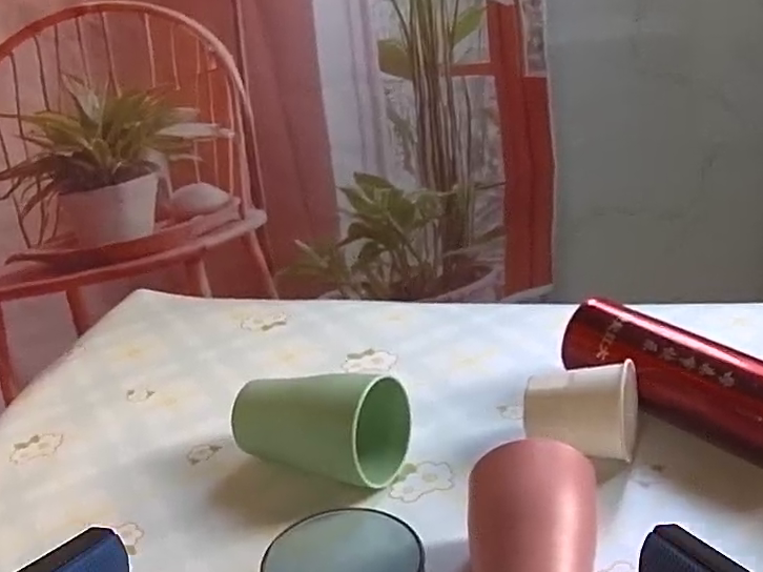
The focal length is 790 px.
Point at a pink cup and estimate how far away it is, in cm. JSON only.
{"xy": [528, 488], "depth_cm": 38.3}
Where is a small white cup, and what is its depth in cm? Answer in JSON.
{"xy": [586, 408], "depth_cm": 46.6}
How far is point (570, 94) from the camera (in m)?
1.446
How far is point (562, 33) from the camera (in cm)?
139.0
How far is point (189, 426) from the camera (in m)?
0.579
